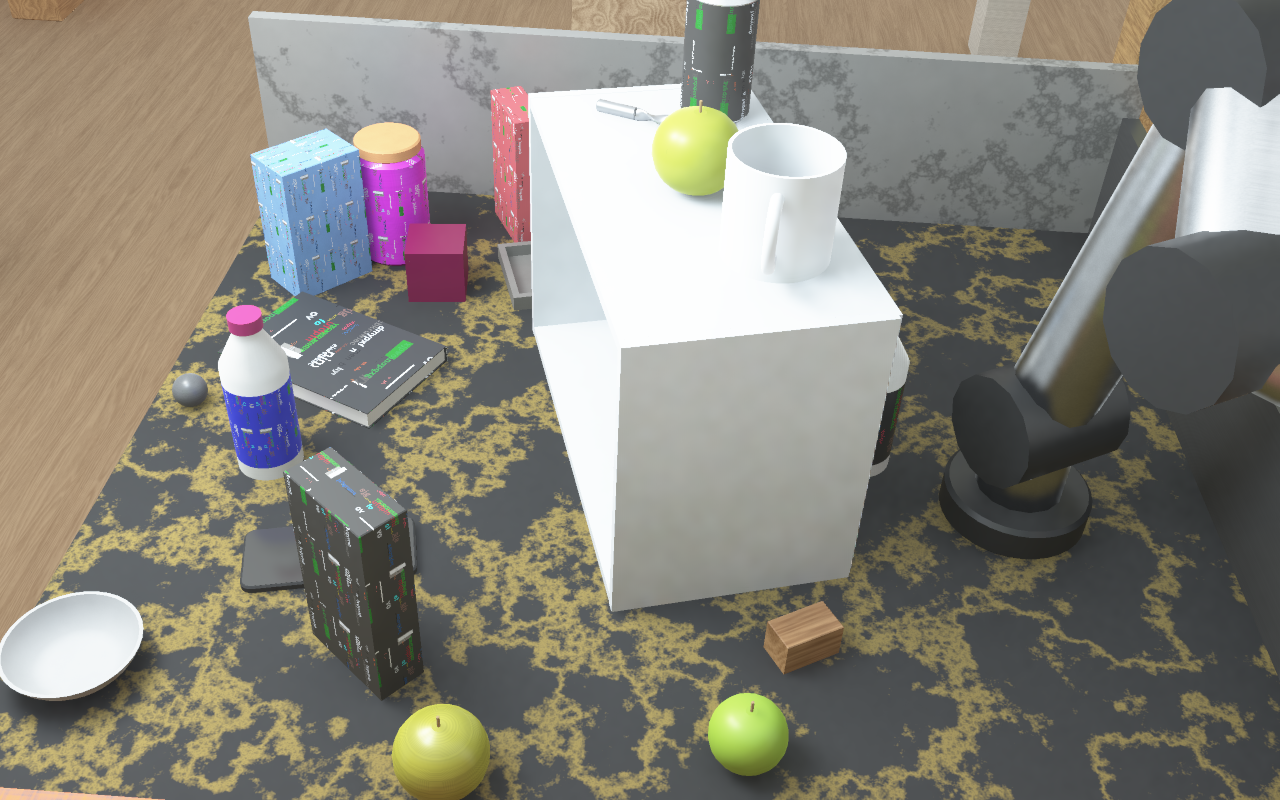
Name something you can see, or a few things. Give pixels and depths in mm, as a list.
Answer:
- bottle (259, 397): 1137 mm
- box (313, 212): 1381 mm

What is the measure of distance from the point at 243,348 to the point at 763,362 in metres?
0.47

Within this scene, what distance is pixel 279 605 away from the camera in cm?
107.7

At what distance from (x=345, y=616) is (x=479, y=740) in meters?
0.15

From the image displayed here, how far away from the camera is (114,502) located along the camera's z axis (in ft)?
3.83

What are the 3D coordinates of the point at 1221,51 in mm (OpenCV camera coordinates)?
(366, -219, 797)

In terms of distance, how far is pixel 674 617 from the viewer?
1084 mm

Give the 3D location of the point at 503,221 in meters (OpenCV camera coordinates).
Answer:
(-0.169, -0.221, 1.569)

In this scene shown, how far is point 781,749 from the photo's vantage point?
0.94m

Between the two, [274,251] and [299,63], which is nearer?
[274,251]

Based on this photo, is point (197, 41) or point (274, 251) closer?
point (274, 251)

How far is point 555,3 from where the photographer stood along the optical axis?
416.4cm

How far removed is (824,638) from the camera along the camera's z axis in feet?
3.40

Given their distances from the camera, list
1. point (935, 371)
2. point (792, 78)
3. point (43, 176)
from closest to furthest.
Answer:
point (935, 371) → point (792, 78) → point (43, 176)

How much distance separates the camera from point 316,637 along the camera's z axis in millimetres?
1052

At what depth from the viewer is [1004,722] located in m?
1.01

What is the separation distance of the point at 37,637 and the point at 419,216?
641 mm

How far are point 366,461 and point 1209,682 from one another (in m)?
0.78
